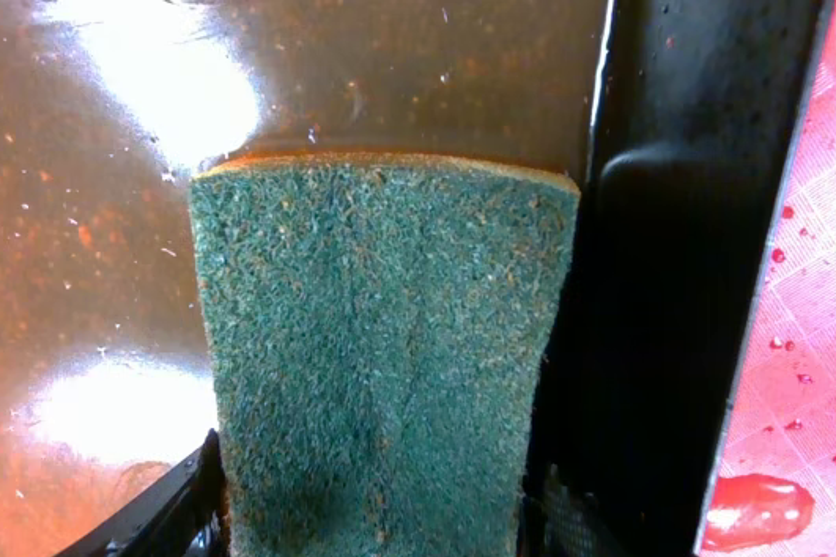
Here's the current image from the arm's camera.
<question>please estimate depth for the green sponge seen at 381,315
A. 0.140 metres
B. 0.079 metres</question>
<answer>B</answer>
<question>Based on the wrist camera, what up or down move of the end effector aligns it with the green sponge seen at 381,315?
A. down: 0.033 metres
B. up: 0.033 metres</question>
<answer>B</answer>
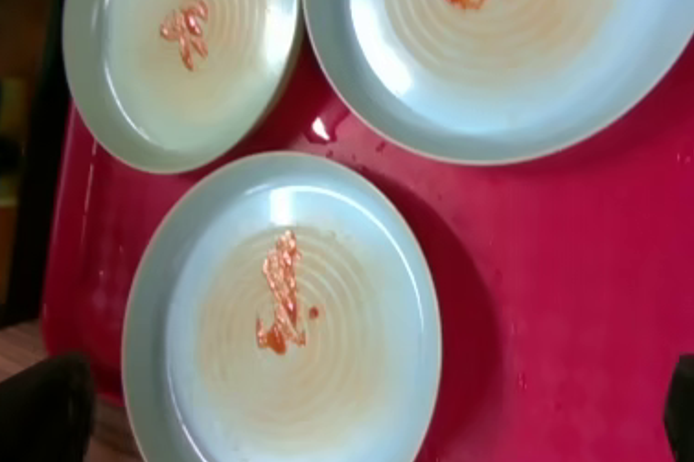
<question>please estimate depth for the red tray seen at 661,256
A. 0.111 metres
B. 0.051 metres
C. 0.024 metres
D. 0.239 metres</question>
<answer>D</answer>
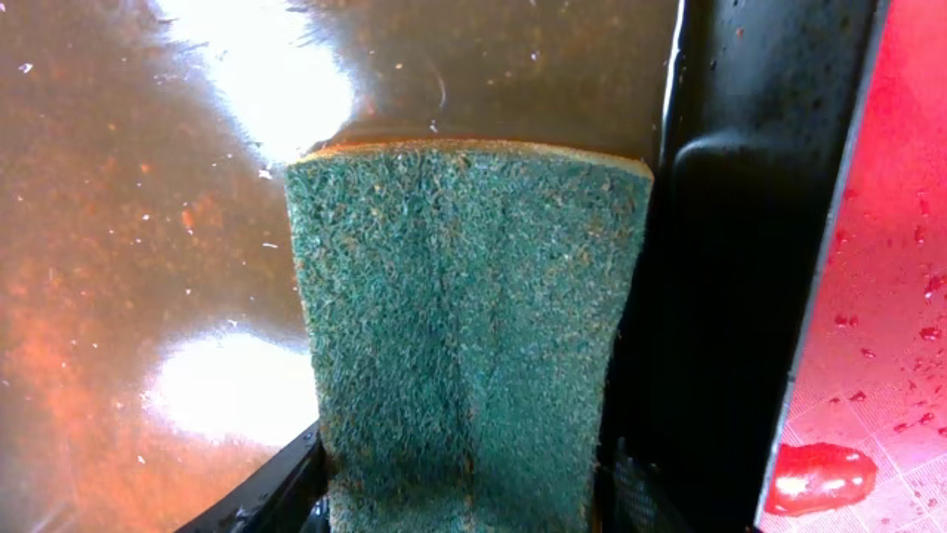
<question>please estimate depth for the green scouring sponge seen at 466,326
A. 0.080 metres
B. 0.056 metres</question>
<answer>A</answer>
